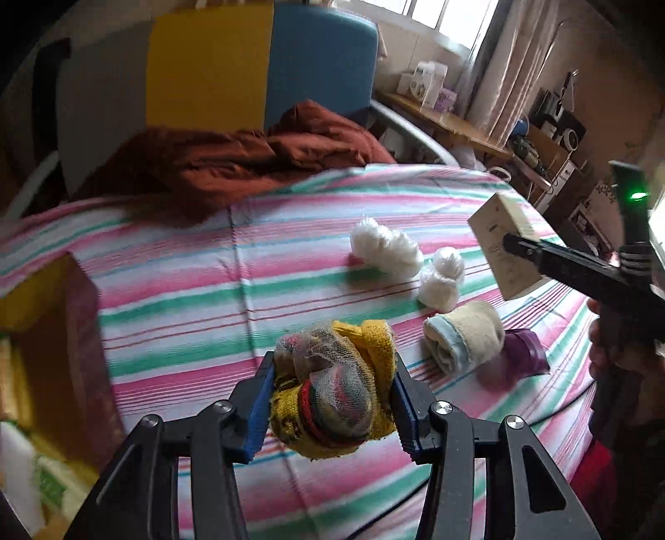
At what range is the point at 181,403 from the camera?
0.140 meters

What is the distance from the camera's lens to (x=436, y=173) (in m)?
0.411

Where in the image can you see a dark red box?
(62, 332)

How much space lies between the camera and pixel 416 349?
8.18 inches

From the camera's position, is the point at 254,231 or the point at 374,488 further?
the point at 254,231

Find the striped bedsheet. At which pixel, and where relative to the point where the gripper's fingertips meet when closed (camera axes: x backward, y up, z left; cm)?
(207, 290), offset (-6.5, 3.5, 10.3)

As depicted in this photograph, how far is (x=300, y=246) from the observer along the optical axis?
247 millimetres

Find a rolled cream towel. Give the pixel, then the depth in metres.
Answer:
[461, 337], 0.179 metres

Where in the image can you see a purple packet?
(525, 351)

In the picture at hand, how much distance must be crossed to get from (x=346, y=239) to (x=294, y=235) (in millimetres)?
55

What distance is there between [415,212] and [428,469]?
1.009 ft

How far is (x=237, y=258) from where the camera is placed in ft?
0.727

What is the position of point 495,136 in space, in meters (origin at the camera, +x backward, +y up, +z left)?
(-1.074, 0.911, -0.969)

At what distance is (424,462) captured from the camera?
62 millimetres

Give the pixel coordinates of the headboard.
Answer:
(207, 66)

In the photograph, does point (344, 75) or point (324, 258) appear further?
point (344, 75)

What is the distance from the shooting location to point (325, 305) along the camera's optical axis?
214 mm

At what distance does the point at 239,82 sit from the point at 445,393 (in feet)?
2.825

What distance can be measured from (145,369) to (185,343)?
0.128 ft

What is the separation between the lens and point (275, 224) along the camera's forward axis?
25.7 centimetres

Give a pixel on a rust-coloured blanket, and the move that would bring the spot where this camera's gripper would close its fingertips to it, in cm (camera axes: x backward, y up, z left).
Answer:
[233,162], offset (-11.9, 18.1, 11.1)

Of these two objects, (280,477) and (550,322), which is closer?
(280,477)

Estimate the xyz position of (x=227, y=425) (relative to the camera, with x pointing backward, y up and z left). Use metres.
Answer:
(-0.069, -0.043, 0.033)
